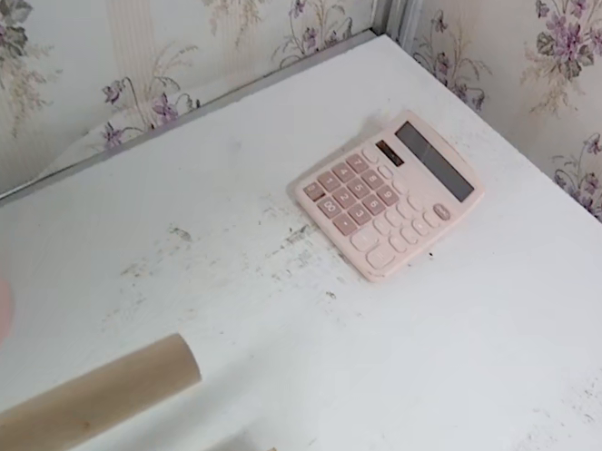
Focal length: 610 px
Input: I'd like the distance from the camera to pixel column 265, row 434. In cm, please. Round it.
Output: approximately 45 centimetres
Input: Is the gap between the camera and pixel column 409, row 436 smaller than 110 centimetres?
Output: yes
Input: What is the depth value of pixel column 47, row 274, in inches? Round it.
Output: approximately 20 inches
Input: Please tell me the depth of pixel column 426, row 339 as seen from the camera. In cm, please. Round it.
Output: approximately 51 centimetres
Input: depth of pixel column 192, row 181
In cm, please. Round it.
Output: approximately 59 centimetres
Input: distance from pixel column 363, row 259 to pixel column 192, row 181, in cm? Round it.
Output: approximately 16 centimetres
